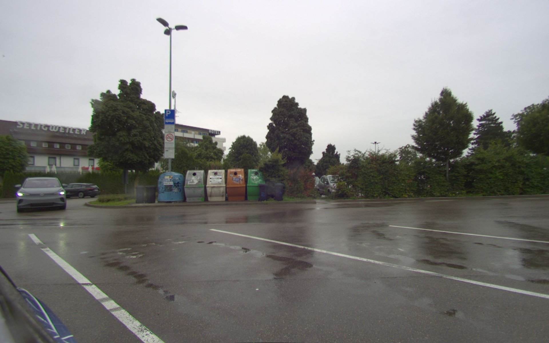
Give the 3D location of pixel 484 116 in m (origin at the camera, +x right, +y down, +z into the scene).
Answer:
(39.10, -9.62, 51.97)

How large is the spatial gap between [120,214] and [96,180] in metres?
29.7

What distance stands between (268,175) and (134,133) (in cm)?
829

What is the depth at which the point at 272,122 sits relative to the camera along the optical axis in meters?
19.7

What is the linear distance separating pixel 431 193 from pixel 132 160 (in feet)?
59.0

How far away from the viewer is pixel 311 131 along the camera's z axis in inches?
796

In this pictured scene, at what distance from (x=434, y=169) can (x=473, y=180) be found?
143 inches

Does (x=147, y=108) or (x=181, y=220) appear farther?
(x=147, y=108)

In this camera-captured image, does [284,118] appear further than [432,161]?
Yes

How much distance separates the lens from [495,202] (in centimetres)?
1709

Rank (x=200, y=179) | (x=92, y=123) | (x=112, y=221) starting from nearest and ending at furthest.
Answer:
(x=112, y=221) → (x=200, y=179) → (x=92, y=123)

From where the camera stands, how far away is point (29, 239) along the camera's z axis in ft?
23.1

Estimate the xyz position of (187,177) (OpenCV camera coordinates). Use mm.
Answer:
(-4386, 367, 15154)

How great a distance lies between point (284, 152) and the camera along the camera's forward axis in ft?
63.0

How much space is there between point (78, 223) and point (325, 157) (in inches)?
1977

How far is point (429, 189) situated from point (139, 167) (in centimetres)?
1790

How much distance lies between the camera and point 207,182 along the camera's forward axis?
598 inches

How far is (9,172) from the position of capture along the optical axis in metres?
35.5

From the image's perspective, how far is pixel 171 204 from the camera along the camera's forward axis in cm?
1480

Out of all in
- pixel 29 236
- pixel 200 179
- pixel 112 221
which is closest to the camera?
pixel 29 236

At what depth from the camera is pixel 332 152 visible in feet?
187

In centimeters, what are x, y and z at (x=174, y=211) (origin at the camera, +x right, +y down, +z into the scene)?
(-427, 177, 1279)

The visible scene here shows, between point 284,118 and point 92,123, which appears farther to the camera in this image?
point 284,118
